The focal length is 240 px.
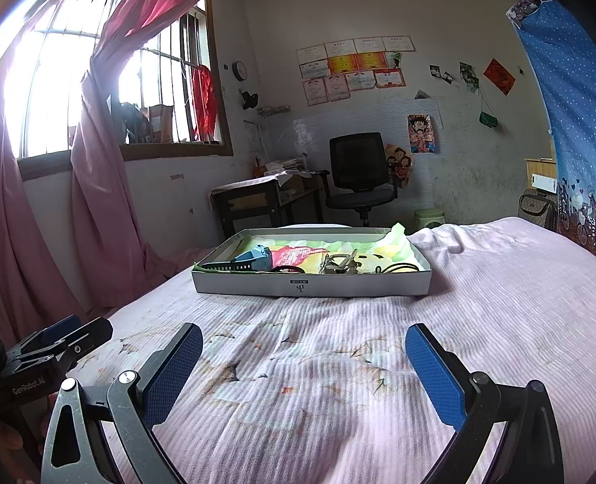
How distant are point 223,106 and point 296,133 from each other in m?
0.864

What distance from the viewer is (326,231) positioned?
1.783 ft

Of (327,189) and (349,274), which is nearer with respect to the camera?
(349,274)

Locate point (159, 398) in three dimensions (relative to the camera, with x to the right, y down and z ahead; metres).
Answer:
(-0.048, 0.052, 0.060)

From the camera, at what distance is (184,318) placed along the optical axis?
262 mm

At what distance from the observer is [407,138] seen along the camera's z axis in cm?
189.2

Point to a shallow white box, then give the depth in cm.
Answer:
(311, 283), 30.7 cm

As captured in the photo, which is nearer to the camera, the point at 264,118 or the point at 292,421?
the point at 292,421

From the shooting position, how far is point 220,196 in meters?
1.243

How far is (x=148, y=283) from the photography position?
0.715m

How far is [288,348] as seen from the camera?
21.7cm

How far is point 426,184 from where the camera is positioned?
1.960m

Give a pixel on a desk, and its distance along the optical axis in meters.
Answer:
(257,200), 1.216 meters

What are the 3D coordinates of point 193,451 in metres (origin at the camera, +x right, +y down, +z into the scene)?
(-0.062, 0.120, 0.091)

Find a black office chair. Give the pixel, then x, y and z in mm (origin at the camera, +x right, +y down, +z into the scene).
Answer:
[358, 167], at (485, -606, 1856)

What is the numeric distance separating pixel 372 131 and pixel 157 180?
1.808 m

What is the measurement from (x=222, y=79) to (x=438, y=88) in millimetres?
1868

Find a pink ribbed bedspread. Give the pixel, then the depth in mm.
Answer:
(497,306), 214 mm

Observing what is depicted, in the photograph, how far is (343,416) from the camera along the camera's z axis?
131 mm

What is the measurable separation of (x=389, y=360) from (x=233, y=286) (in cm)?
22.7

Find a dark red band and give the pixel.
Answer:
[286,270]

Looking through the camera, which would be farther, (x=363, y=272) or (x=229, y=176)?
(x=229, y=176)

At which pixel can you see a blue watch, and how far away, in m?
(249, 258), 0.396 m
